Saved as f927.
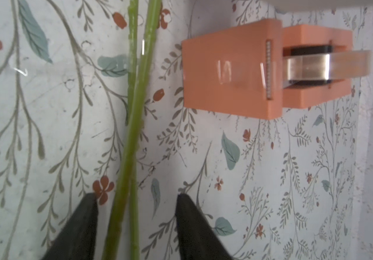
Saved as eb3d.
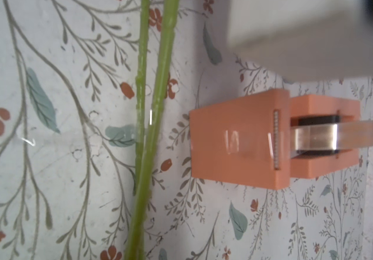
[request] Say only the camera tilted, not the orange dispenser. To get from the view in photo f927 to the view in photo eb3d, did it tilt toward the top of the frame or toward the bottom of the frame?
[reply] toward the top of the frame
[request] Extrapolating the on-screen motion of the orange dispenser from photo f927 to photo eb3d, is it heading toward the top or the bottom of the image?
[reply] the bottom
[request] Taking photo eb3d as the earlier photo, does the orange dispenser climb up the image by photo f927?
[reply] yes
